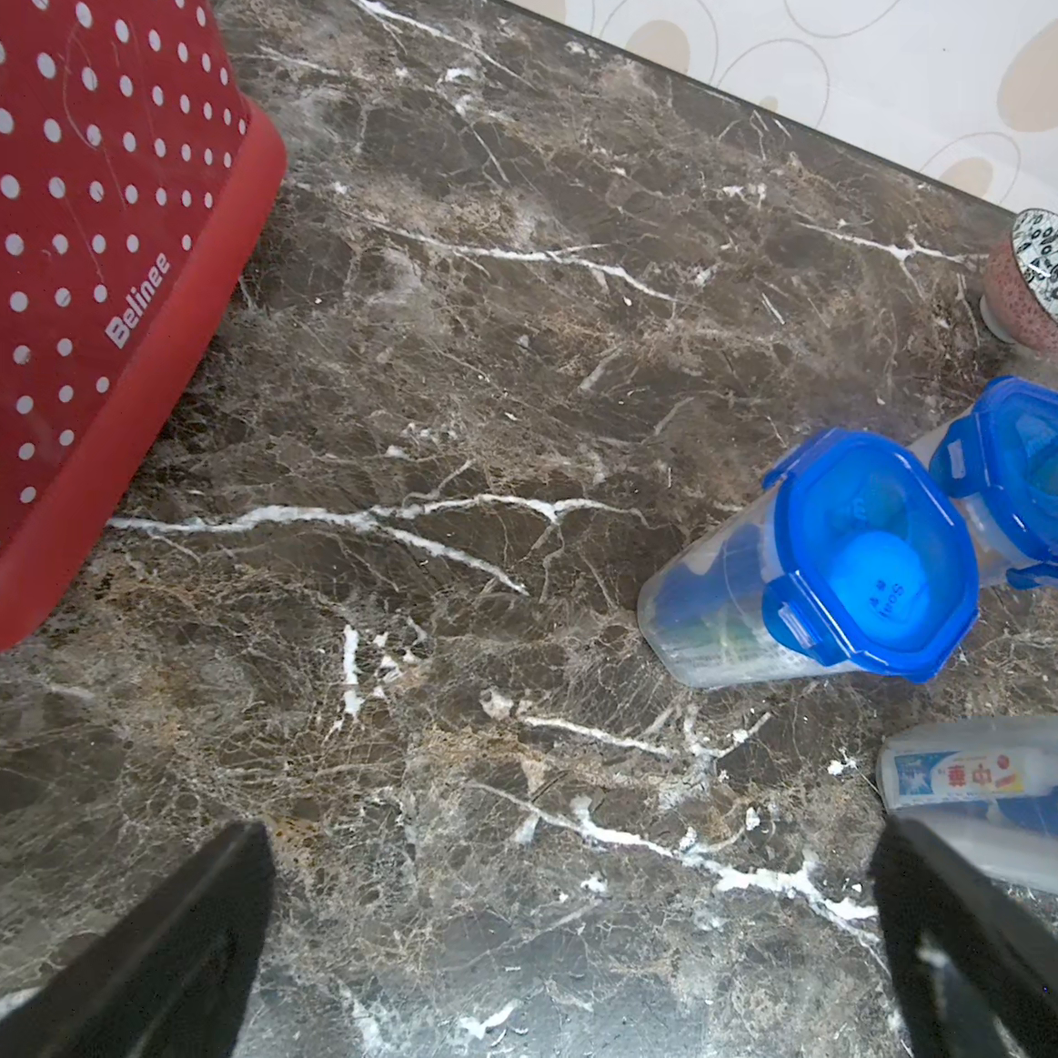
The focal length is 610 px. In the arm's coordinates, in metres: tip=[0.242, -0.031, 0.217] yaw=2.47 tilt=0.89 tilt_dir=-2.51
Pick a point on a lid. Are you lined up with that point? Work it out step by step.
Lid: pixel (1025, 453)
Where the gripper would land if lowered straight down: (428, 799)
Offset right in the picture ≈ 0.228 m
Offset up in the picture ≈ 0.130 m
Picture right, in the arm's axes = (cos(yaw), sin(yaw)) = (cos(2.47), sin(2.47)) = (-0.783, 0.622)
Picture up, in the arm's axes = (-sin(yaw), cos(yaw)) = (-0.622, -0.783)
Move = offset right · picture right + offset up · picture up = 0.228 · (-0.783, 0.622) + 0.130 · (-0.622, -0.783) = (-0.259, 0.040) m
Target = tip + move = (0.242, -0.031) + (-0.259, 0.040) = (-0.017, 0.009) m
Distance to move = √((-0.259)² + 0.040²) = 0.262 m
Lined up (within 0.02 m)? 0.262 ≥ 0.02, so no
